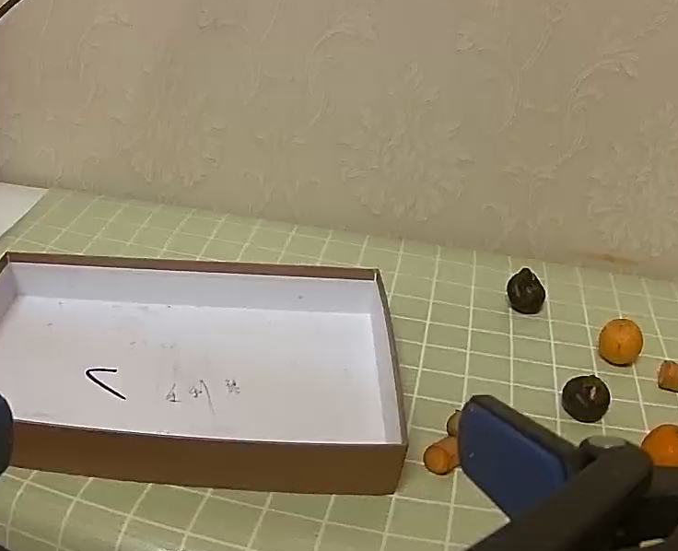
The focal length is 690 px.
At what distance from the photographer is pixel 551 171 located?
0.686 m

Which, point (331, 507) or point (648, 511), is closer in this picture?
point (648, 511)

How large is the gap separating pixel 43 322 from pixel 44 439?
17.9cm

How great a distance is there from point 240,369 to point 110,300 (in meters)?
0.149

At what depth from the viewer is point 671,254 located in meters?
0.702

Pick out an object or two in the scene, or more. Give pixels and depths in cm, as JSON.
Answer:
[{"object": "tray", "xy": [163, 460], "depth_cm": 40.4}, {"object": "worktop", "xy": [218, 533], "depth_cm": 38.7}]

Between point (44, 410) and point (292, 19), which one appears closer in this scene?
point (44, 410)

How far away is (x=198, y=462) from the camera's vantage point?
40.6 centimetres

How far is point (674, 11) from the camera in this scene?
58.1cm

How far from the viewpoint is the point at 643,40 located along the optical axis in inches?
23.69

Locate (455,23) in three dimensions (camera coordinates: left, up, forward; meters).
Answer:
(-0.118, 0.242, 0.632)

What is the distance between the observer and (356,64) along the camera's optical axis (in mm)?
669

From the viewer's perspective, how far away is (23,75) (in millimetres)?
731

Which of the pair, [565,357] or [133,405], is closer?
[133,405]

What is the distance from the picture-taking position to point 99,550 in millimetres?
377

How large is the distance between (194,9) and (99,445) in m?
0.468

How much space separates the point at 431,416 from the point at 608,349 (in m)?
0.178

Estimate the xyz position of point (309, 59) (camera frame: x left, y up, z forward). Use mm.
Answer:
(26, 218, 674)
